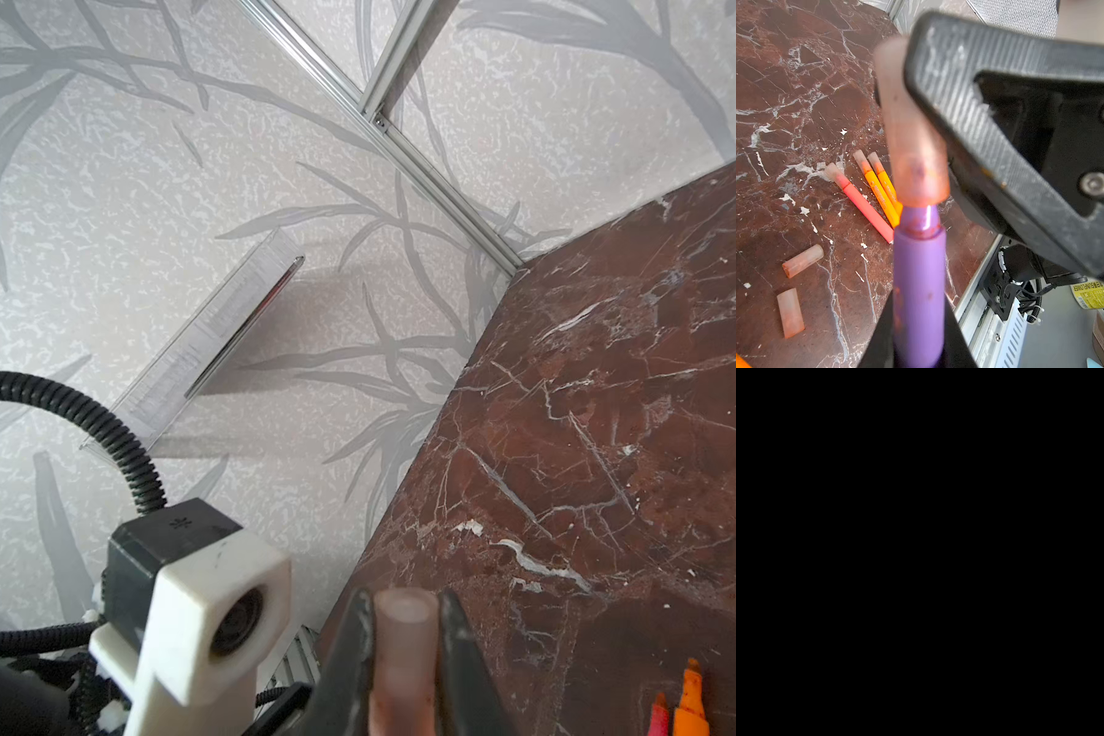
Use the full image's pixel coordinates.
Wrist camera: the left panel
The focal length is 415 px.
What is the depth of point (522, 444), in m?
0.480
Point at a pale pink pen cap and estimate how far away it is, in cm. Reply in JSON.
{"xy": [405, 663], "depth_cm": 7.0}
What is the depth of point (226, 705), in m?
0.134
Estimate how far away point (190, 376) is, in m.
0.522
